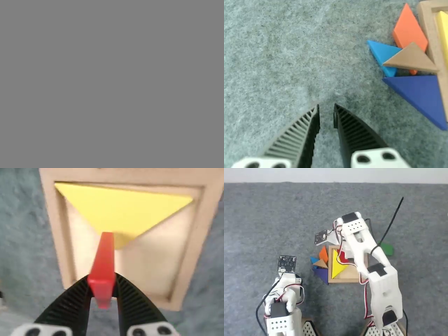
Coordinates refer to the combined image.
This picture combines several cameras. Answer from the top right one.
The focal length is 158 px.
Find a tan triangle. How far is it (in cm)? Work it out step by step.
Location: (411, 59)
Edge pixels: (410, 69), (414, 41)
Span in the image = sqrt((414 - 410)^2 + (69 - 41)^2) = 28 px
Actual span: about 2.7 cm
Distance from the camera = focal length * actual span / span in the image = 158 * 2.7 / 28 = 15.2 cm
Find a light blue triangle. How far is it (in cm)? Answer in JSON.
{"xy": [381, 52], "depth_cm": 15.2}
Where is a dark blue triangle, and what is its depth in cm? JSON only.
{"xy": [420, 92], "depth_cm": 14.0}
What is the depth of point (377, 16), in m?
0.17
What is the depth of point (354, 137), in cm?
9.2
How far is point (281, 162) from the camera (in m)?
0.07
